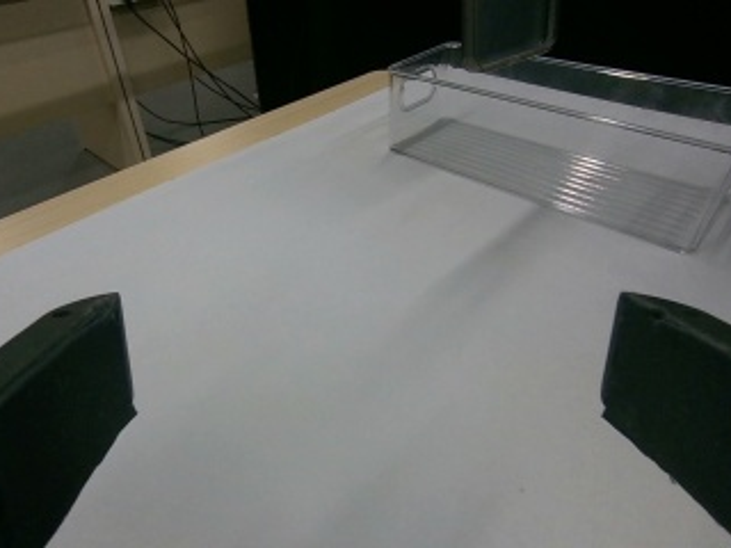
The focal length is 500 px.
Given the lid at <508, 28> and the spot at pixel <170, 421>, the farther one from the lens is the lid at <508, 28>.
The segment joining the spot at pixel <186, 46> and the lid at <508, 28> has a length of 1.54m.
The spot at pixel <1, 313> appears at a camera distance of 0.29m.
The distance from the camera to the spot at pixel <259, 434> comes out to 0.23m.
